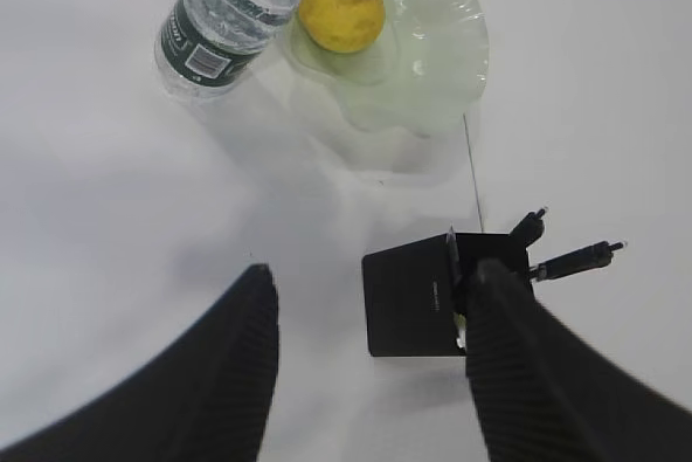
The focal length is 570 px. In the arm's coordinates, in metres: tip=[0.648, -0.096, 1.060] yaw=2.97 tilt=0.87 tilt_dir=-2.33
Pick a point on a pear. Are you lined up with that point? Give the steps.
Pear: at (341, 8)
Where the gripper would land if it went straight down: (105, 304)
Gap right in the picture ≈ 0.136 m
Gap up in the picture ≈ 0.217 m
Picture right, in the arm's axes = (cos(yaw), sin(yaw)) = (cos(2.97), sin(2.97)) = (-0.985, 0.171)
Picture up, in the arm's axes = (-sin(yaw), cos(yaw)) = (-0.171, -0.985)
Move = gap right × picture right + gap up × picture up = 0.136 × (-0.985, 0.171) + 0.217 × (-0.171, -0.985) = (-0.171, -0.190) m
Goal = tip + move = (0.648, -0.096) + (-0.171, -0.190) = (0.477, -0.286) m
Distance to move = √((-0.171)² + (-0.190)²) = 0.256 m
Lined up (within 0.02 m)? 0.256 ≥ 0.02, so no
